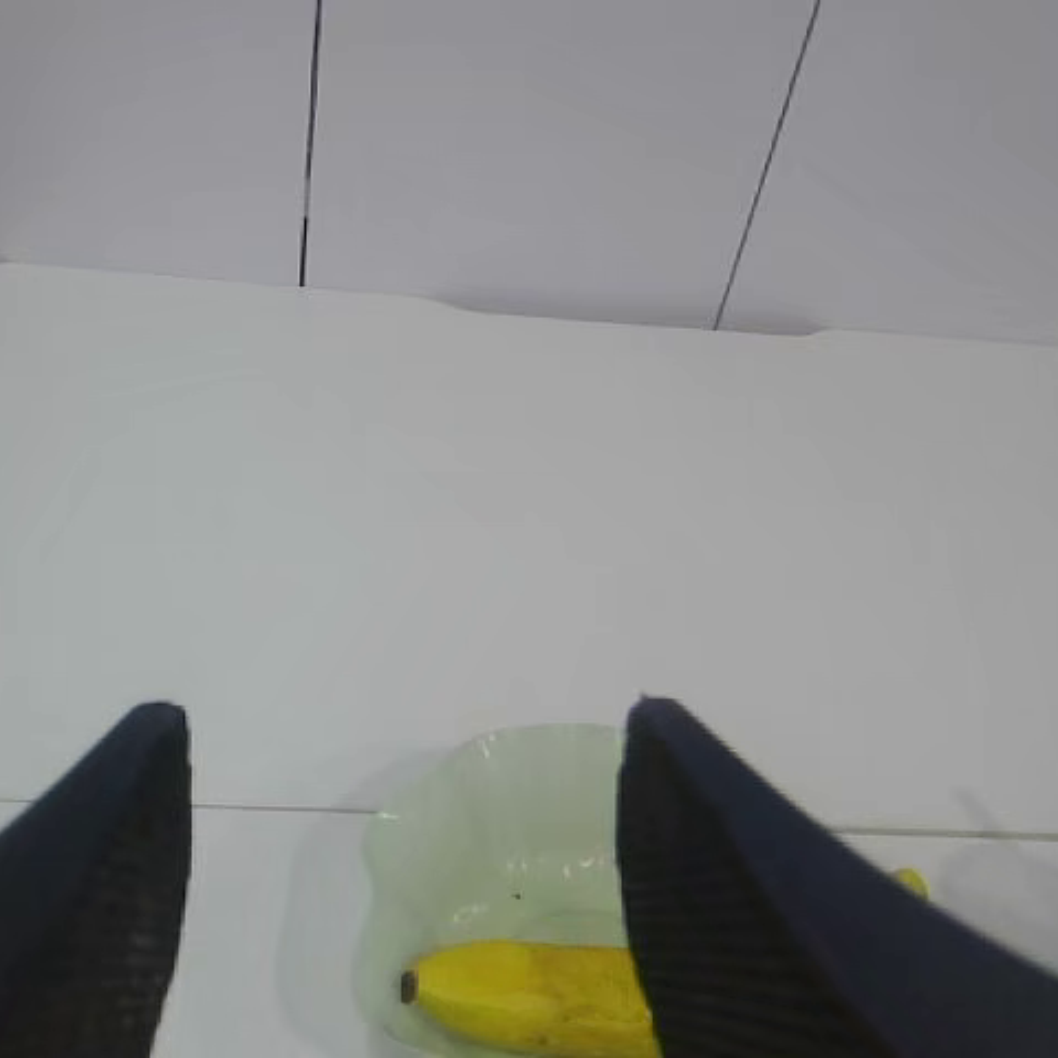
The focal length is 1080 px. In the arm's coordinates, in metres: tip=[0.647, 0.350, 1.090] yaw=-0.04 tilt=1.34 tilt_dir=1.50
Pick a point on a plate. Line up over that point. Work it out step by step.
Plate: pixel (439, 847)
Spot straight below the gripper: below the image
Error right in the image ≈ 0.060 m
Error up in the image ≈ 0.217 m
Image right, in the arm's axes = (cos(yaw), sin(yaw)) = (cos(-0.04), sin(-0.04)) = (0.999, -0.040)
Image up, in the arm's axes = (-sin(yaw), cos(yaw)) = (0.040, 0.999)
Move = error right · image right + error up · image up = 0.060 · (0.999, -0.040) + 0.217 · (0.040, 0.999) = (0.069, 0.214) m
New position = tip + move = (0.647, 0.350) + (0.069, 0.214) = (0.716, 0.564) m
Distance to move = √(0.069² + 0.214²) = 0.225 m
Lined up already (within 0.02 m)? 0.225 ≥ 0.02, so no
